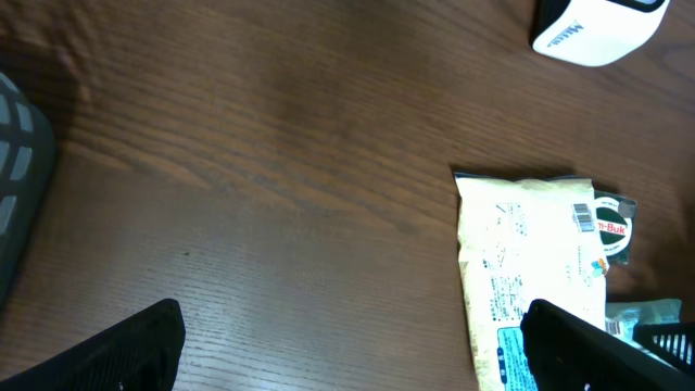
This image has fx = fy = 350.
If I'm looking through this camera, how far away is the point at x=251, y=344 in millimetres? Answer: 290
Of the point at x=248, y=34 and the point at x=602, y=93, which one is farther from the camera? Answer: point at x=602, y=93
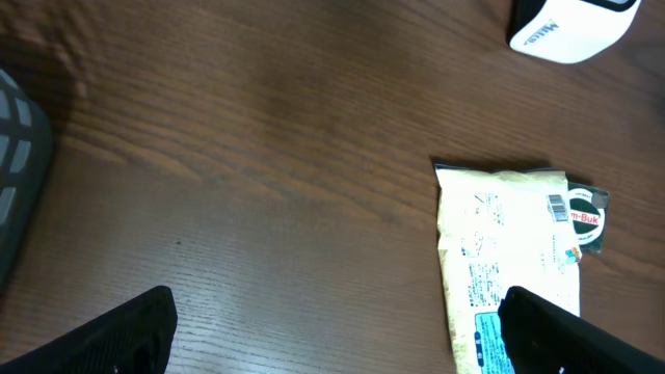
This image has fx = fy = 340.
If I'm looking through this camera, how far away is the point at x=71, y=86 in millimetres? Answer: 263
